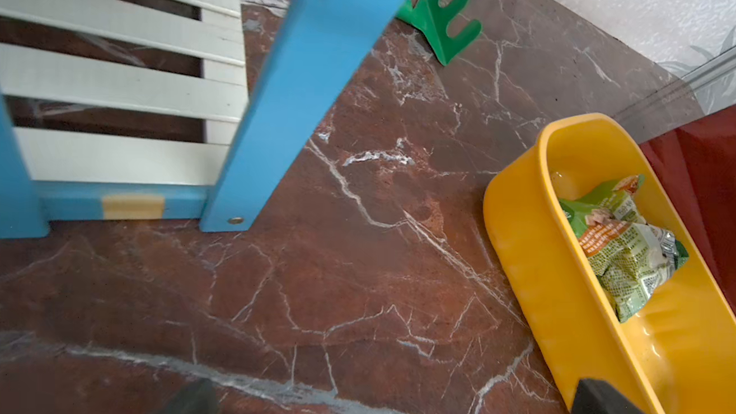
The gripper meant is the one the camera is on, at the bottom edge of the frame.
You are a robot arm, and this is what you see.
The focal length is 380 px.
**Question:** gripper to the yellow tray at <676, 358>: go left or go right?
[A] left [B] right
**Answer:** B

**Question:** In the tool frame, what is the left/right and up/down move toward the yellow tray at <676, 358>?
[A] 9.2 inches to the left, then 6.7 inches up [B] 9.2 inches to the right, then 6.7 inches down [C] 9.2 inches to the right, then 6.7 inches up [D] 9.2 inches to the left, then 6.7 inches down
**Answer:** B

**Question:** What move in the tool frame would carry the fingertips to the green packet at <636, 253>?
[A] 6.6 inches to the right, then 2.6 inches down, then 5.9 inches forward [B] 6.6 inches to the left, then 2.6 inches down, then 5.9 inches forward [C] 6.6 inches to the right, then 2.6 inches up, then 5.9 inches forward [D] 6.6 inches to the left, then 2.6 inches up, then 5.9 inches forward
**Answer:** A

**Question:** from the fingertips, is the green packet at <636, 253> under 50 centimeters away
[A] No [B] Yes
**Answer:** B

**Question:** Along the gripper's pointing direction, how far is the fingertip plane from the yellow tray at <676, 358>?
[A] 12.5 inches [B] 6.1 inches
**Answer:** B

